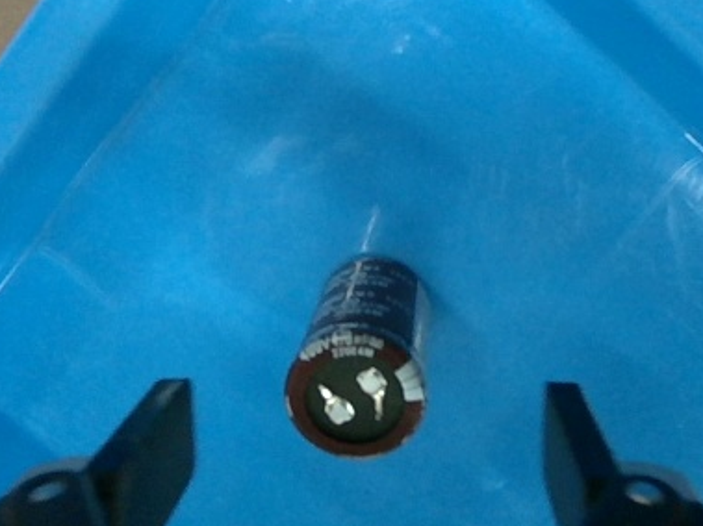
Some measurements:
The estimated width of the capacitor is 26 mm.
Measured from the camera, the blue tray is 171 mm away.
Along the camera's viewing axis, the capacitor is 151 mm out.
